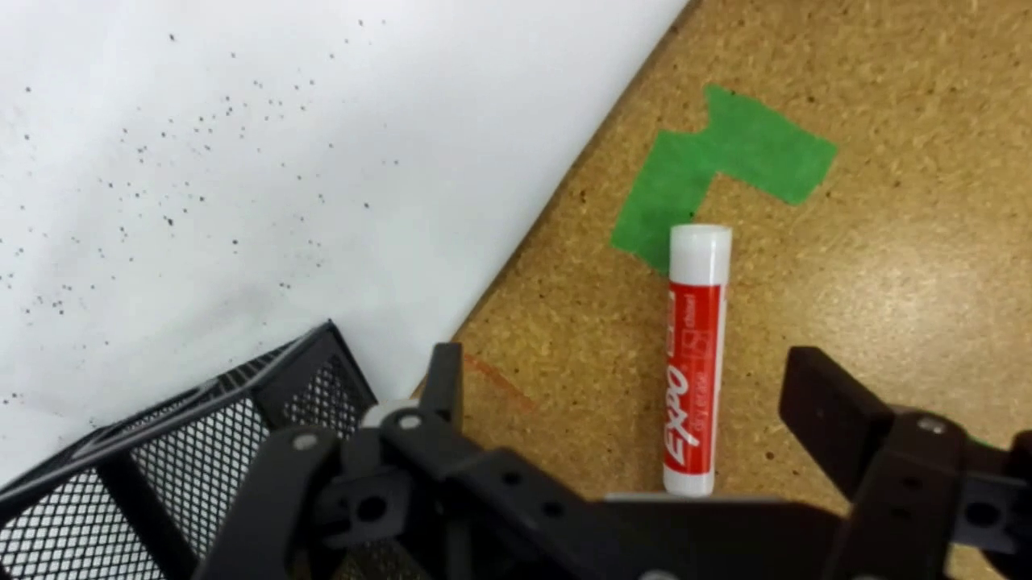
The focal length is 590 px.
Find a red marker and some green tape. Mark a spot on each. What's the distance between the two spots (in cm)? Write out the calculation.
Red marker: pixel (695, 362), depth ~ 18.2 cm
Green tape: pixel (771, 149), depth ~ 18.1 cm
Difference across the image ~ 7.0 cm
Depth difference = 18.2 - 18.1 = 0.1 cm
Straight-line distance = sqrt(difference across the image**2 + depth difference**2) = sqrt(7.0**2 + 0.1**2) = 7.0 cm
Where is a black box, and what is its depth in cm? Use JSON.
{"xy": [172, 422], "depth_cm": 15.9}
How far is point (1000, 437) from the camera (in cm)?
20.2
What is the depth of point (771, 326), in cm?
19.6
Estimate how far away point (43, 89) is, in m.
0.179
